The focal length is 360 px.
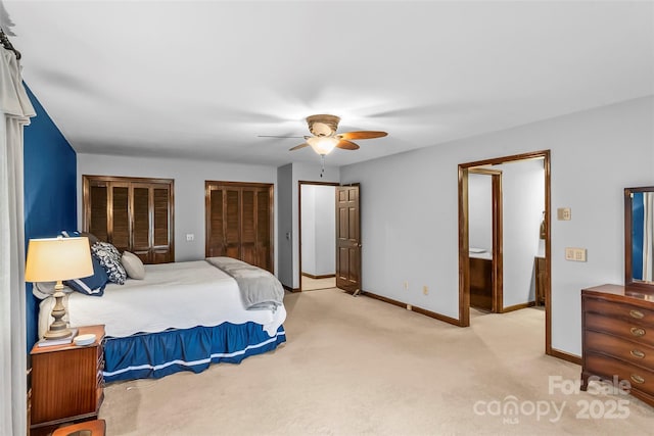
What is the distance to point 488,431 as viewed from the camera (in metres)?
2.34

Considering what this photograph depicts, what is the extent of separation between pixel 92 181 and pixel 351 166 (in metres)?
4.15

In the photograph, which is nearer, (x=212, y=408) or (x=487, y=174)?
(x=212, y=408)

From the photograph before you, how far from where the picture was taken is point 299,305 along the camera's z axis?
5.56 m

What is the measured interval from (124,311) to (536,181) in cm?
570

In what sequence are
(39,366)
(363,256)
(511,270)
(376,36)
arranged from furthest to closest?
(363,256), (511,270), (39,366), (376,36)

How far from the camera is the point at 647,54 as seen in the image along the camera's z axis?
7.11 ft

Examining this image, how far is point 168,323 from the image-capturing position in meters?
3.24

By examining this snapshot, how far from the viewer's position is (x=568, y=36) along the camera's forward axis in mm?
1931

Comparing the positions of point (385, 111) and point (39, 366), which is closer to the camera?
point (39, 366)

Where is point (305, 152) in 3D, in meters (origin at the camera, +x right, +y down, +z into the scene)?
(-0.32, -0.96, 5.33)

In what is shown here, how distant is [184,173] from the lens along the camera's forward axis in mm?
6039

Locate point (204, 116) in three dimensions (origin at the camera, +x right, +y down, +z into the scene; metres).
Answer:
(-1.15, -0.95, 3.41)

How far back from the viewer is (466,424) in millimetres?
2414

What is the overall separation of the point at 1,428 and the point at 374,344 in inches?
119

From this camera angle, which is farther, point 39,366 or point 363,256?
point 363,256

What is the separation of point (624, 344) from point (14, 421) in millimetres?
3870

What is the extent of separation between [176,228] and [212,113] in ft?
10.6

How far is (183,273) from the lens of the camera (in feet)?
13.5

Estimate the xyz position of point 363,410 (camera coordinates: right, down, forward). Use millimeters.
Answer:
(258, 1373, 2578)

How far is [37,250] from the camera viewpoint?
220cm

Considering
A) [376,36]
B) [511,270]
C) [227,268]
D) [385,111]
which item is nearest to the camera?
[376,36]

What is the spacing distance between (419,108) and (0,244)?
117 inches
